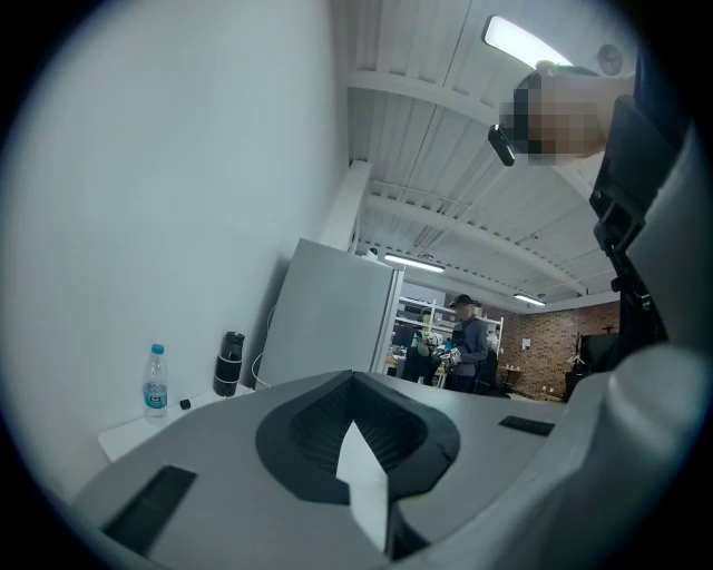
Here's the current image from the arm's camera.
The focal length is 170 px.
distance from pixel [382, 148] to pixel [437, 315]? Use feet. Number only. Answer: 11.4
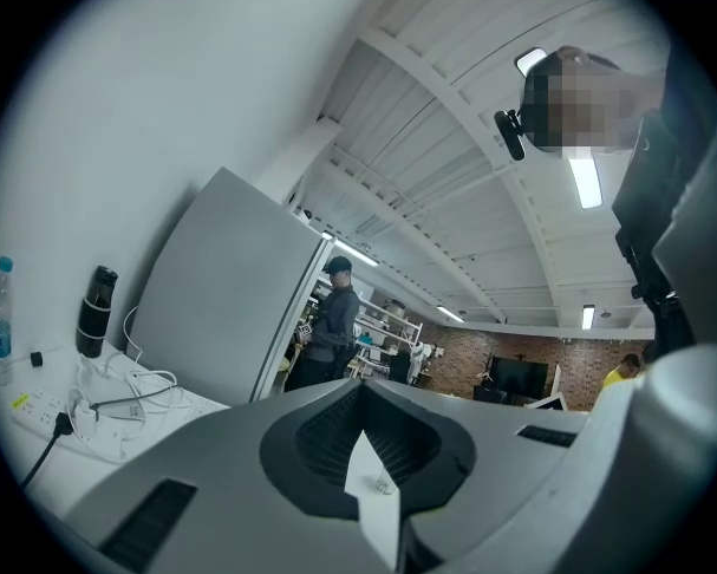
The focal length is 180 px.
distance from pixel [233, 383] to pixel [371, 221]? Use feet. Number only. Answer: 9.3
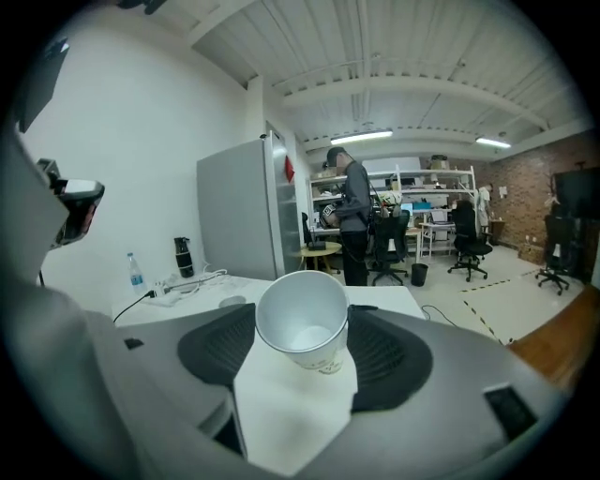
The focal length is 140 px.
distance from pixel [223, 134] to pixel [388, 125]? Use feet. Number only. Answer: 10.5
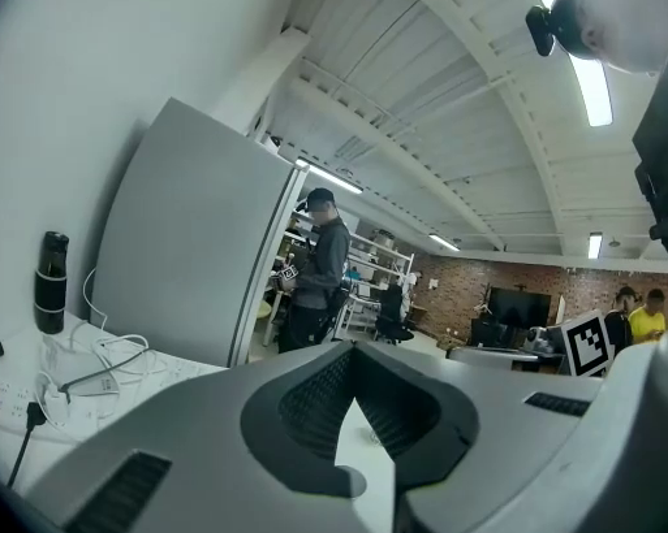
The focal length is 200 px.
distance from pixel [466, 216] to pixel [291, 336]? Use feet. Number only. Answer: 11.2
